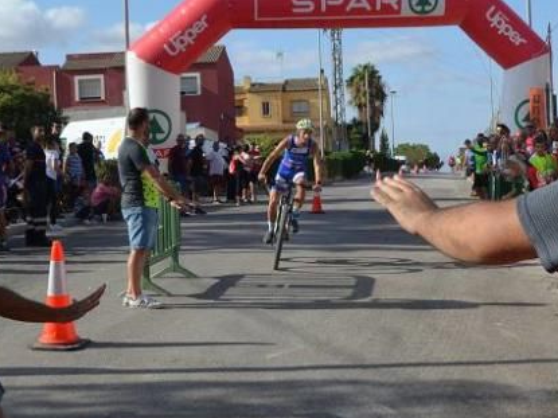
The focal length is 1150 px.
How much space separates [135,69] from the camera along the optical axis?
1801 centimetres

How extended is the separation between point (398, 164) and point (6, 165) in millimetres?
57979

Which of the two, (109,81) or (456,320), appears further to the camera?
(109,81)

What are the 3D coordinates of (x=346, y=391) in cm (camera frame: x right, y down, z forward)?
(43, 116, 724)

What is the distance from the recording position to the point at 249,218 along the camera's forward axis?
22980 mm

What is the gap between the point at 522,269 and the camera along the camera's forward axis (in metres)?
14.1

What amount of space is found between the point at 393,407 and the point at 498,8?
13.0m

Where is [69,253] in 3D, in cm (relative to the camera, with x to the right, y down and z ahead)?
(-292, 62, 1639)

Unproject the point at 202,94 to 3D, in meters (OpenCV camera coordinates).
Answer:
(-4.71, -7.10, 71.92)

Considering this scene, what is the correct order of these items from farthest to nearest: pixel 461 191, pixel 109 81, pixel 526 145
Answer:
pixel 109 81 → pixel 461 191 → pixel 526 145

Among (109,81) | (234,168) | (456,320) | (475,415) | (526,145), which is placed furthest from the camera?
(109,81)

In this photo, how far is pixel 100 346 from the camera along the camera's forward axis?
8987 millimetres

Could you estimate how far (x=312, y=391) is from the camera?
7.27 m

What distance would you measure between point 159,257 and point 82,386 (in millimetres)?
5069

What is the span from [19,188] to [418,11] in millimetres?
7168

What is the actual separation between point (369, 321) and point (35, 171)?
8681mm

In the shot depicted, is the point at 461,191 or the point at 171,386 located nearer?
the point at 171,386

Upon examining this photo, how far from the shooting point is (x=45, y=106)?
55749 mm

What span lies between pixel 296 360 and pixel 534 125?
11.4 m

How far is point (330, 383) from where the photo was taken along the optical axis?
7487mm

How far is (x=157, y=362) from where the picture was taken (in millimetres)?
8296

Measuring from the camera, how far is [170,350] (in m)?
8.74

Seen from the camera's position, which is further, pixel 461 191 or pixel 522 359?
pixel 461 191
